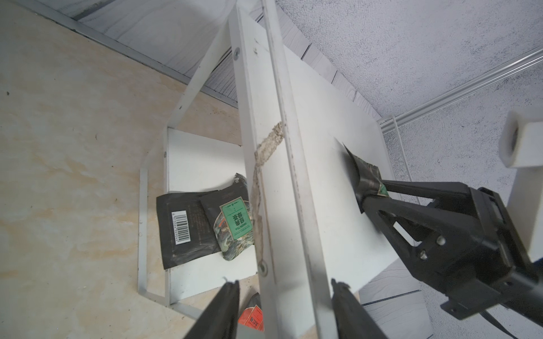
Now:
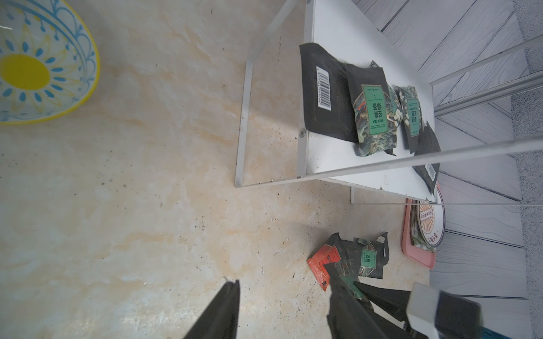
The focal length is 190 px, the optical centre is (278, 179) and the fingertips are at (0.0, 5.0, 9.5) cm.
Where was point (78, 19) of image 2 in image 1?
out of view
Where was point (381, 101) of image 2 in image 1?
[242, 209]
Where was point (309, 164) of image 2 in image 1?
[172, 294]
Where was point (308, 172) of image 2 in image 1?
[172, 302]
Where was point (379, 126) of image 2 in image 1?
[243, 229]
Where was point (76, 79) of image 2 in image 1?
out of view
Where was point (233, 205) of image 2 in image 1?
[138, 311]
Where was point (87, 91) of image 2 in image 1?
out of view
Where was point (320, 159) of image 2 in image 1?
[185, 283]
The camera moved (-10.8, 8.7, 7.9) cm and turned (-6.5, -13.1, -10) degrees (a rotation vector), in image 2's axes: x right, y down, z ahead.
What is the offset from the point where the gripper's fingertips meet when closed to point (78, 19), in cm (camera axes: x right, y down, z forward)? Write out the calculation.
Match in image 1: out of view, so can't triangulate
Estimated depth ~ 16.6 cm
Right of the camera ~ -17.4 cm
Down from the camera ~ -13.0 cm
From the fingertips = (right, down, depth) - fingertips = (-17.4, -13.0, 16.6) - (0.0, 5.0, 9.5) = (-17.4, -18.0, 7.1) cm
If I closed now, would that point be between the fingertips? no
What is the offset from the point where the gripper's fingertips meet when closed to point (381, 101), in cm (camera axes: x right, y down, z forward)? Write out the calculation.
Match in image 1: (242, 209)
Lens distortion: small
Corrected for the turn = (242, 209) rotated by (6.5, 13.1, 10) degrees = (283, 184)
Parallax in x = 283 - 381 = -98 px
Pixels from centre = 283 - 278 = 5 px
Depth = (focal length * move right - pixels from centre * move ahead) / parallax = (190 * (-10.8) - 5 * 7.9) / (-98) = (-2052 - 39.5) / (-98) = -2091.5 / (-98) = 21.3 cm
Right of the camera ~ 11.6 cm
Down from the camera ~ -8.2 cm
From the fingertips = (right, down, depth) - fingertips = (11.6, -8.2, 21.3) - (0.0, 5.0, 9.5) = (11.6, -13.2, 11.8) cm
If I closed now, would that point be between the fingertips? no
